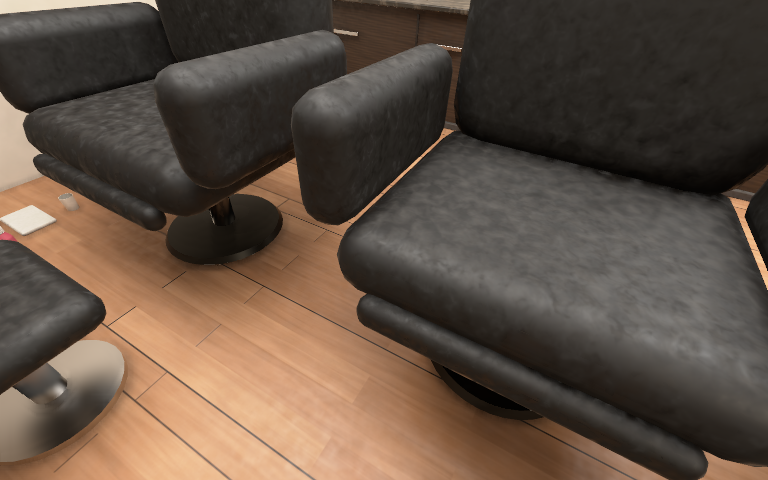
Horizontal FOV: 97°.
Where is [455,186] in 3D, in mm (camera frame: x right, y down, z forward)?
(224, -168, 1072)

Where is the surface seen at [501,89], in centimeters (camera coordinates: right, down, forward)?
(39.6, -50.7, 115.2)

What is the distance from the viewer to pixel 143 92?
1.626 m

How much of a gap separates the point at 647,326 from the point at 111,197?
1.648 m

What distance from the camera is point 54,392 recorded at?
1.191 metres

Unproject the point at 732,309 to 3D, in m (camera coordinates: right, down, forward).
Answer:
(0.742, 0.148, 0.729)

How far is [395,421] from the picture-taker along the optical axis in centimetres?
122.9

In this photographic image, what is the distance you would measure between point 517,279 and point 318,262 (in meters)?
1.240

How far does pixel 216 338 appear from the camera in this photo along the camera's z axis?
4.792ft

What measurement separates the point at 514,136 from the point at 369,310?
822mm

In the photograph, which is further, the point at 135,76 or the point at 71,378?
the point at 135,76

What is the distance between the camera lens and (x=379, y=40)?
3124 mm

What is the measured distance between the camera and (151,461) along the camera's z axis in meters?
1.110

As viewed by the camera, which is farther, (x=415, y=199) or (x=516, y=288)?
(x=415, y=199)

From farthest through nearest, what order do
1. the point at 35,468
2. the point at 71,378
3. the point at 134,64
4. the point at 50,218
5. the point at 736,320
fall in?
the point at 50,218
the point at 134,64
the point at 71,378
the point at 35,468
the point at 736,320

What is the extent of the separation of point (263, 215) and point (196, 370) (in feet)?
3.119

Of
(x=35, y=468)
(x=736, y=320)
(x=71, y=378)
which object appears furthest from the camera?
(x=71, y=378)

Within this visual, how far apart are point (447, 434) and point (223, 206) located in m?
1.544

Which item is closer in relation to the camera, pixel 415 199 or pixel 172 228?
pixel 415 199

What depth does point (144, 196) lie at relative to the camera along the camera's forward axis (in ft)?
3.817

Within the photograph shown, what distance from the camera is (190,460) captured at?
1116 mm

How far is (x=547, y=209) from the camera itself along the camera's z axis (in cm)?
99.2

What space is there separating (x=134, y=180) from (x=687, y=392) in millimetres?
1574
